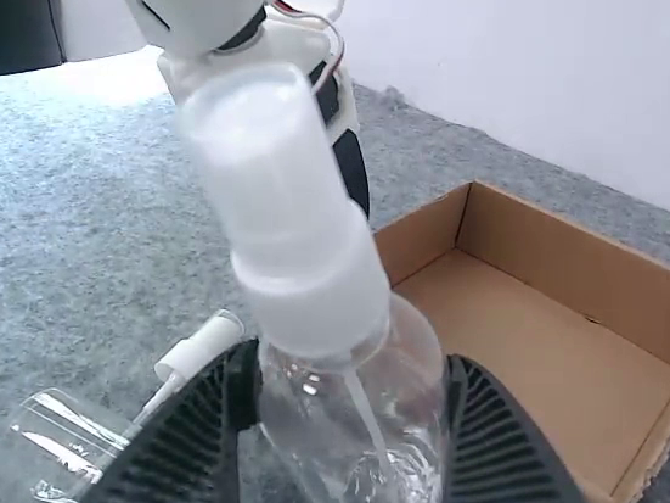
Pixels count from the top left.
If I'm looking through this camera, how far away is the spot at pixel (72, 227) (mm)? 356
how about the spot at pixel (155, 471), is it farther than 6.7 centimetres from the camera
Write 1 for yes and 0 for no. 1
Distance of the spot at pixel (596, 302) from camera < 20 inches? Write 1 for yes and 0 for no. 1
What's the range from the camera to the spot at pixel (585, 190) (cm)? 44.0
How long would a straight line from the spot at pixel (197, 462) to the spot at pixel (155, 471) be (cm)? 0.7
